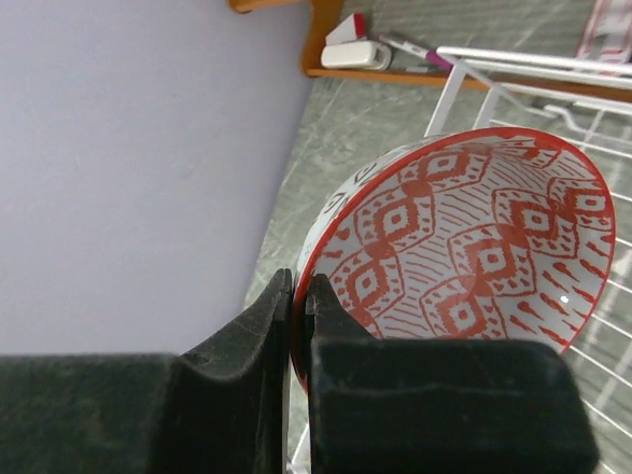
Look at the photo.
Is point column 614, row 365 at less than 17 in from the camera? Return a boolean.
true
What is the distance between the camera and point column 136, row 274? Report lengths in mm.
Estimated at 670 mm.
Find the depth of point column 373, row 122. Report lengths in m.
I'd say 0.547 m.
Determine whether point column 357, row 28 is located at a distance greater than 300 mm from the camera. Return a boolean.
true
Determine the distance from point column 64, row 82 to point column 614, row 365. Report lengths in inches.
25.6 in or so.
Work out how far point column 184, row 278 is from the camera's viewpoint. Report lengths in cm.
Approximately 71.6 cm.
